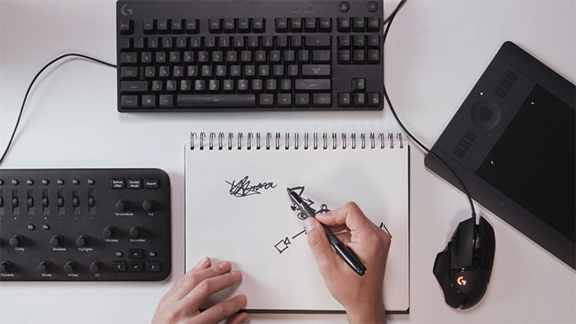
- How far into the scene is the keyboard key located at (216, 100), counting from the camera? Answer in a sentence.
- The camera is 88 cm from the keyboard key located at (216, 100).
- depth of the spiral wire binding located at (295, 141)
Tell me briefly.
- Estimated at 90 cm.
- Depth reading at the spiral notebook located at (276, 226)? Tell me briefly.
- Approximately 89 cm.
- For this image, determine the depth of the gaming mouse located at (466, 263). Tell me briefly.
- Roughly 86 cm from the viewpoint.
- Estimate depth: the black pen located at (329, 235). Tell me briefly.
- Depth: 83 cm.
